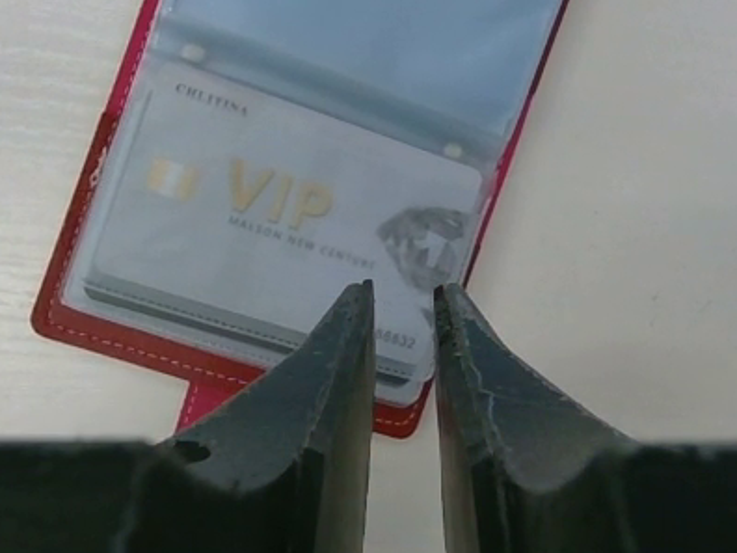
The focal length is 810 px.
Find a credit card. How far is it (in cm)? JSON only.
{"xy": [265, 205], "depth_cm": 20.1}
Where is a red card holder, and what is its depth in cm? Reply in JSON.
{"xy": [214, 373], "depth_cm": 20.5}
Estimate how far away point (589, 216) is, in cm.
23.1
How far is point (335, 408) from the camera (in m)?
0.09
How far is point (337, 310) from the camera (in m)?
0.13
